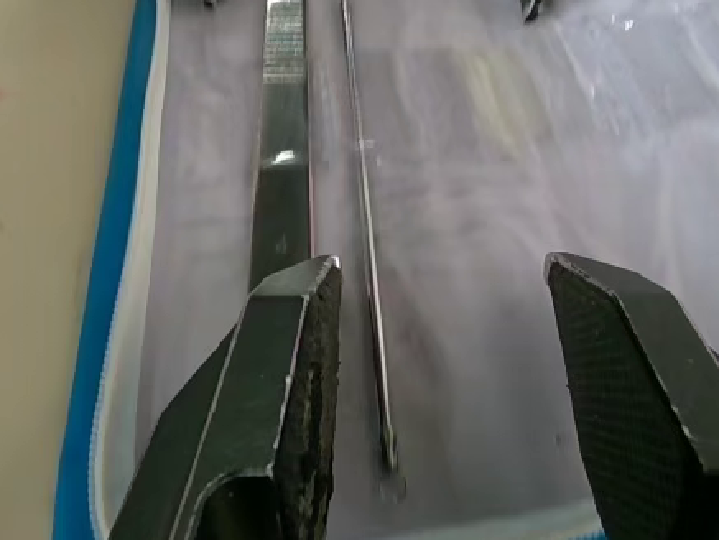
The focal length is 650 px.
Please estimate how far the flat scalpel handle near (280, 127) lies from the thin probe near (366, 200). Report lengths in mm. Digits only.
24
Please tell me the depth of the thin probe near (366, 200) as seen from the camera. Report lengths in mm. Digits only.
124
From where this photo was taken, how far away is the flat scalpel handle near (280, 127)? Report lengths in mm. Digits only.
130
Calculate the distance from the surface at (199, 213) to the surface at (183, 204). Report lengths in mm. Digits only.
4
